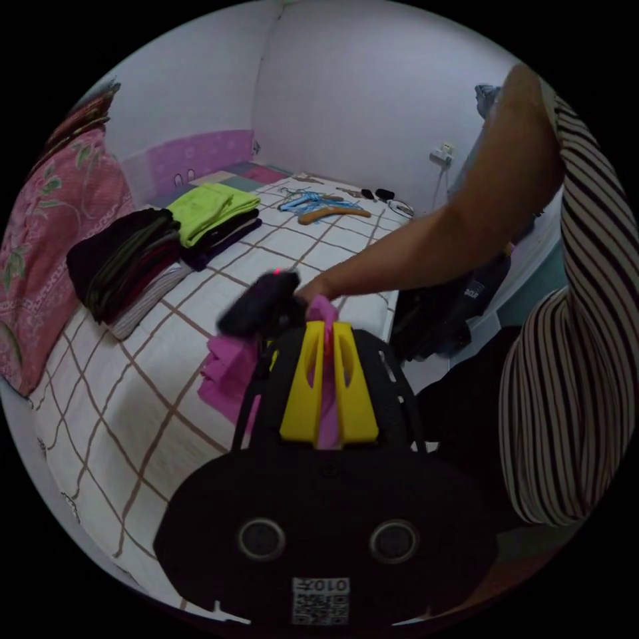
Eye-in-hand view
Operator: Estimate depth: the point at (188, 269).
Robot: Approximately 535 mm.
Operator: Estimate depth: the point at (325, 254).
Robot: Approximately 707 mm.
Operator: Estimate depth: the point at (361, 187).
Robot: Approximately 1387 mm.
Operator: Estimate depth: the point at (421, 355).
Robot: Approximately 1397 mm.
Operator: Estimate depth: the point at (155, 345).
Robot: Approximately 385 mm.
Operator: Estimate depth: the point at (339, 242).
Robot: Approximately 780 mm.
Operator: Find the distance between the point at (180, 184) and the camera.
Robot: Approximately 964 mm.
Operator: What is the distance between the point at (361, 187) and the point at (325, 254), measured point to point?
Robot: Approximately 1231 mm.
